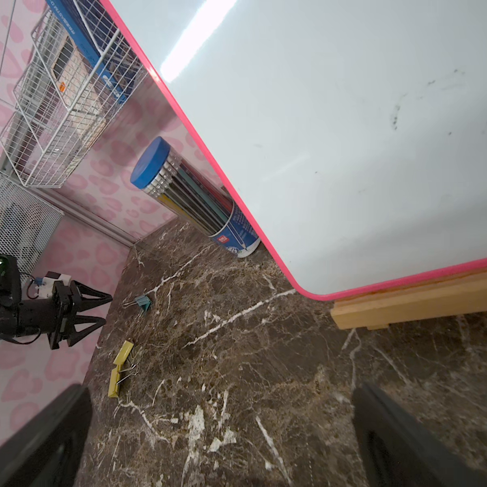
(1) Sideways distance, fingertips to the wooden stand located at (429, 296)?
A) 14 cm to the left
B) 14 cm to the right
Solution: B
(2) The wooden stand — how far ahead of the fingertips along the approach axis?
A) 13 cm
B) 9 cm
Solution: B
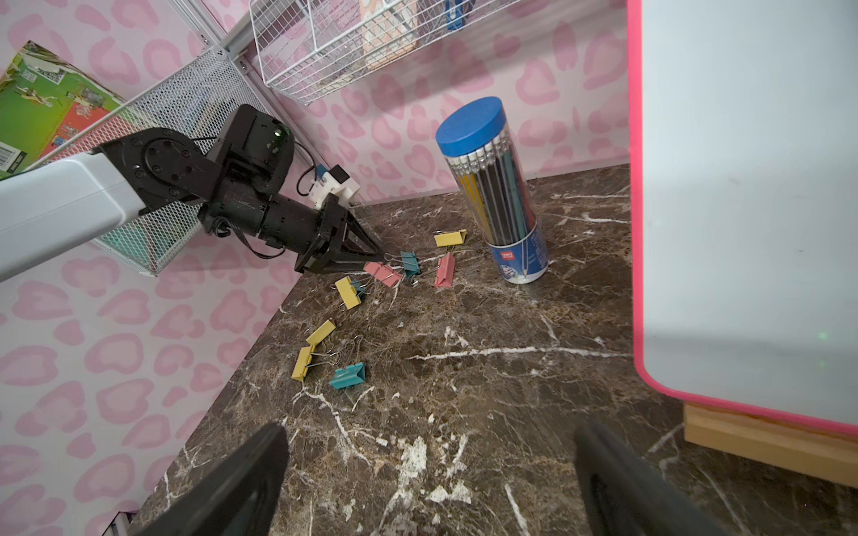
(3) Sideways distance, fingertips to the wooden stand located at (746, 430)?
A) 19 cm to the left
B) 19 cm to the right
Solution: B
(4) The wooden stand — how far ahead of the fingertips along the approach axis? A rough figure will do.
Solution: 6 cm
